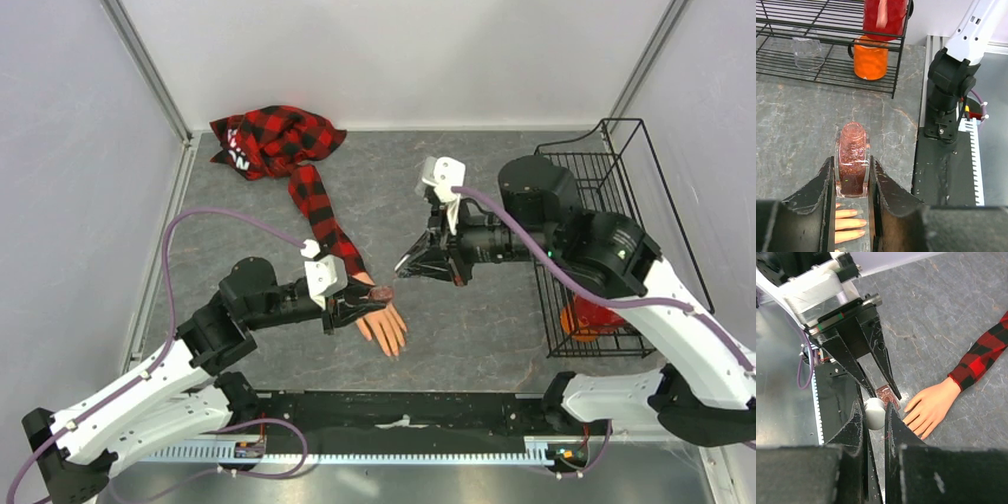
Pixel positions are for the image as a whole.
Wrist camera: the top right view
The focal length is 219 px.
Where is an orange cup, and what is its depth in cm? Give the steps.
Location: (870, 58)
Opposite edges: (852, 57), (887, 57)
Size in pixels = 887 − 852 = 35 px
Real size ≈ 8.8 cm
Distance = focal length × real size / size in pixels = 219 × 8.8 / 35 = 55.1 cm
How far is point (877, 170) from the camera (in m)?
0.13
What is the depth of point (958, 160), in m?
0.45
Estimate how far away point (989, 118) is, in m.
0.51
